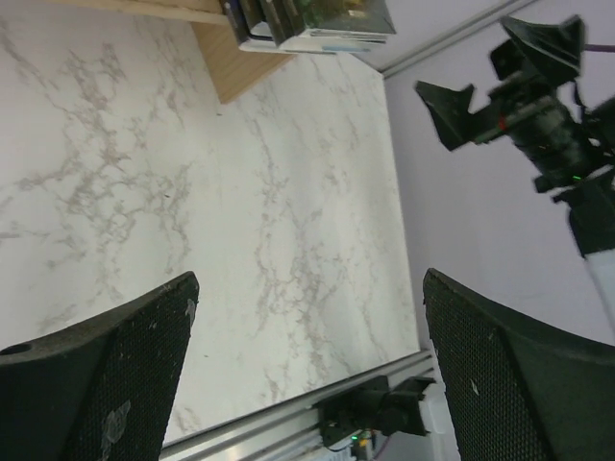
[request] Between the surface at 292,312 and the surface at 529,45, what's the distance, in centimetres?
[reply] 46.2cm.
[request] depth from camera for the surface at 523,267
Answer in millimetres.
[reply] 775mm.
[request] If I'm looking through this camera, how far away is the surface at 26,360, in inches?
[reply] 2.7in.
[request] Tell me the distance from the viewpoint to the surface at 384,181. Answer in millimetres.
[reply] 889mm.
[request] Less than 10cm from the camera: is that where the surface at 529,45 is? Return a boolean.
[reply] False
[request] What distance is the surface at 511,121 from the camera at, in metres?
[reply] 0.360m.
